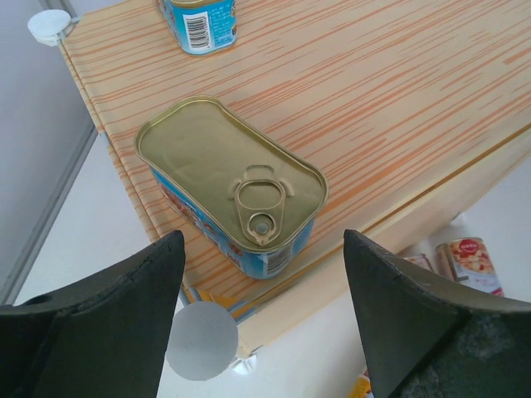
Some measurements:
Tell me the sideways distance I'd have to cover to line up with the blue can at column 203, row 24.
Seen from the wrist camera, the blue can at column 203, row 24 is offset from the fingertips by 4.6 cm left.
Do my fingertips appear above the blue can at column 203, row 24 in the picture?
No.
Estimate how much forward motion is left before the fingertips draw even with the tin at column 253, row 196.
The forward distance from the fingertips along the gripper's axis to the tin at column 253, row 196 is 1.6 cm.
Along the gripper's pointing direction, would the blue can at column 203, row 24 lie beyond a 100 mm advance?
Yes
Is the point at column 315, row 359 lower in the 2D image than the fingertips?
Yes.
